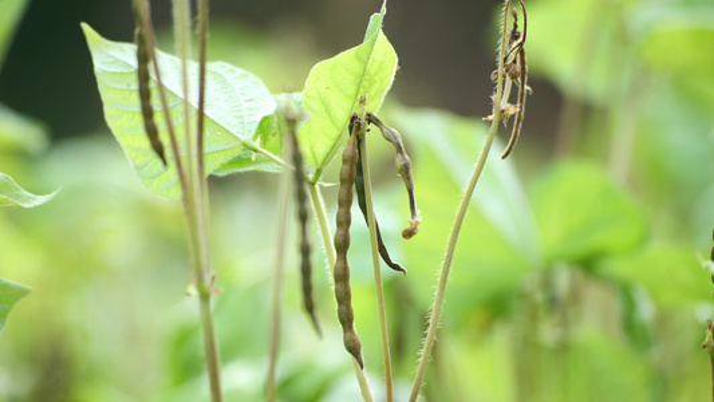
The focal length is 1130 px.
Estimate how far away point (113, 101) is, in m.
0.404
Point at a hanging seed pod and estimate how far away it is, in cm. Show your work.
Pixel: (344, 245)
Edges: (355, 114), (361, 366)
Size in pixels = √((361 - 355)² + (366 - 114)²) = 252 px
Actual size ≈ 8.2 cm
Distance = focal length · actual size / size in pixels = 1130 · 8.2 / 252 = 36.8 cm
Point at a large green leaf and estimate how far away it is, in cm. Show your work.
Pixel: (220, 110)
Edges: (99, 87), (255, 131)
Size in pixels = √((255 - 99)² + (131 - 87)²) = 162 px
Actual size ≈ 5.8 cm
Distance = focal length · actual size / size in pixels = 1130 · 5.8 / 162 = 40.5 cm
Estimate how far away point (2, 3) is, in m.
0.528
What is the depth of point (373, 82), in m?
0.394
